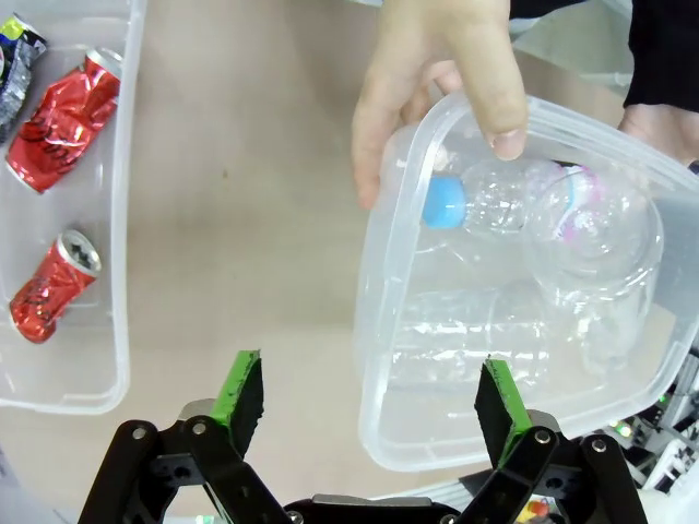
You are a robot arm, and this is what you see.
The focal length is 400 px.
The camera is separated from the point at column 476, row 70 by 150 mm.
Looking through the camera, the point at column 193, row 207 is about 328 mm away.
In camera coordinates, the point at column 164, row 37 has a depth of 272 mm.
The real-world distance between the point at column 275, row 465 and the point at column 289, row 278 is approximately 230 mm.
Of the point at column 257, row 85 and the point at column 275, row 465, the more distant from the viewpoint is the point at column 275, row 465.
The point at column 9, row 140 has a depth from the camera of 238 mm.
The point at column 164, row 37 lies at a distance from the point at column 257, row 85 of about 95 mm.
The camera is separated from the point at column 289, row 278 by 381 mm.
